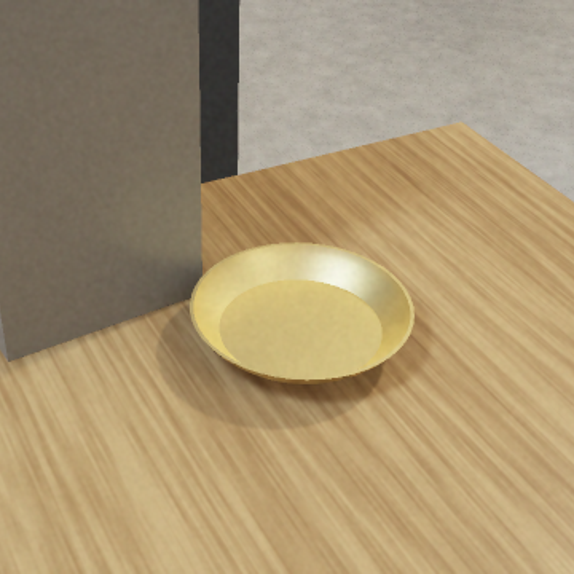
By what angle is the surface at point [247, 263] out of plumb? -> 40 degrees
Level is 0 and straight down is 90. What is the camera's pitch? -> 36 degrees
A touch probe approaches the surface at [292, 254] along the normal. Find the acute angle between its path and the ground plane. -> 39 degrees
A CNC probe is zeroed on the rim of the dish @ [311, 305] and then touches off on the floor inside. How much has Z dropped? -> 0.014 m
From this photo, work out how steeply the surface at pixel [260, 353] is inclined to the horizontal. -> 0 degrees
